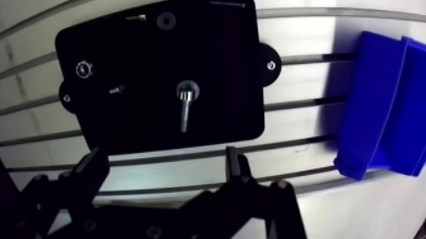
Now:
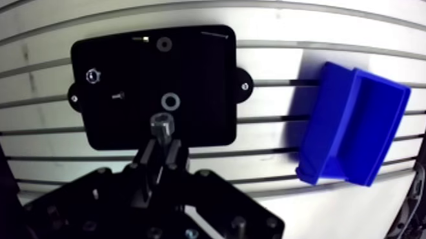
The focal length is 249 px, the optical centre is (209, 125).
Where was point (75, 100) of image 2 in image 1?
[68, 100]
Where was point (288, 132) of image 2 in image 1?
[324, 117]
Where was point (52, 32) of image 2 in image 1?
[34, 25]
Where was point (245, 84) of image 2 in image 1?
[271, 63]
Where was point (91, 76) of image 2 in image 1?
[82, 70]
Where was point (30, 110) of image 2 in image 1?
[22, 116]
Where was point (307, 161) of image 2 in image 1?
[348, 152]
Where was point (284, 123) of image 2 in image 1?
[319, 107]
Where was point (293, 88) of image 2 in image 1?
[327, 65]
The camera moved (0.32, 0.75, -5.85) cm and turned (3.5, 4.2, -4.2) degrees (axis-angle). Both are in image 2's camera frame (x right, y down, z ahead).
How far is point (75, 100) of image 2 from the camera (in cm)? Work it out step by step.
Same point in image 1: (68, 100)
Lens distortion: too large to triangulate
Estimated depth ≈ 29.2 cm
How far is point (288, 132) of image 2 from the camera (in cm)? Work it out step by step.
Same point in image 1: (324, 117)
Lens distortion: too large to triangulate
Estimated depth ≈ 33.4 cm
